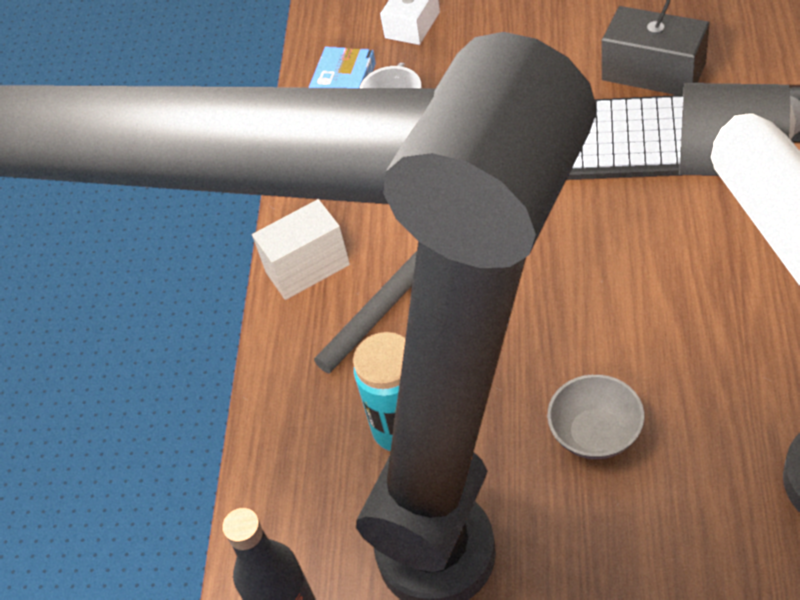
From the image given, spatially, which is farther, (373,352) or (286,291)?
(286,291)

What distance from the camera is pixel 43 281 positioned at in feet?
8.161

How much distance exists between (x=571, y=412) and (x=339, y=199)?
2.034 ft

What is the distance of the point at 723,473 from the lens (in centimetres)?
123.5

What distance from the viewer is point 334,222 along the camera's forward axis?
4.646 feet

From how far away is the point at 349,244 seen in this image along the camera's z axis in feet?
4.884

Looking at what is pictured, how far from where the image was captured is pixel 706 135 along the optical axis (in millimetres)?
1105

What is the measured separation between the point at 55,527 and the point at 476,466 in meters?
1.245

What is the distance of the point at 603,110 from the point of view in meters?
1.544

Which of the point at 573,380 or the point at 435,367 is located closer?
the point at 435,367

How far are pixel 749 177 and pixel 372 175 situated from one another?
467 millimetres

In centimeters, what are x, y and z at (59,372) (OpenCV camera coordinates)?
(-65.7, 14.0, 233.9)

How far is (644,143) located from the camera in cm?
150.3

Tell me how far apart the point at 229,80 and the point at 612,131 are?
1.451 meters

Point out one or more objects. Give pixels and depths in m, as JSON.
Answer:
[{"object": "bowl", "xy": [595, 416], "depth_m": 1.291}, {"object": "block", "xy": [301, 249], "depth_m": 1.405}]

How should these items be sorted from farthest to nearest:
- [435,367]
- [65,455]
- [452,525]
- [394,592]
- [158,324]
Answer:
1. [158,324]
2. [65,455]
3. [394,592]
4. [452,525]
5. [435,367]

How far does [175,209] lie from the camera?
2559mm

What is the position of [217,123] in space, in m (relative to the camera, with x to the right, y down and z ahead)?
(-0.115, -0.112, 0.766)
